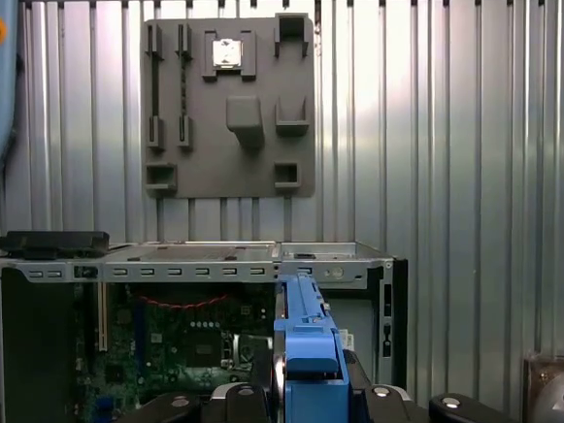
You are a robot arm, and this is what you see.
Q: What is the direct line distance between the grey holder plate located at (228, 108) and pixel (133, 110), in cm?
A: 20.5 cm
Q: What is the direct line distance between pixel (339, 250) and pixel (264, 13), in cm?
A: 30.7 cm
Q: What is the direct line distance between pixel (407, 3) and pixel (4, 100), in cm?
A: 49.6 cm
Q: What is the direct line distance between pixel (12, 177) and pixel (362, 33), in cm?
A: 47.3 cm
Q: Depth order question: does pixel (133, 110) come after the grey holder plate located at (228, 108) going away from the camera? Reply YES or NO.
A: YES
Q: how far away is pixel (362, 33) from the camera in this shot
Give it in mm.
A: 479 mm
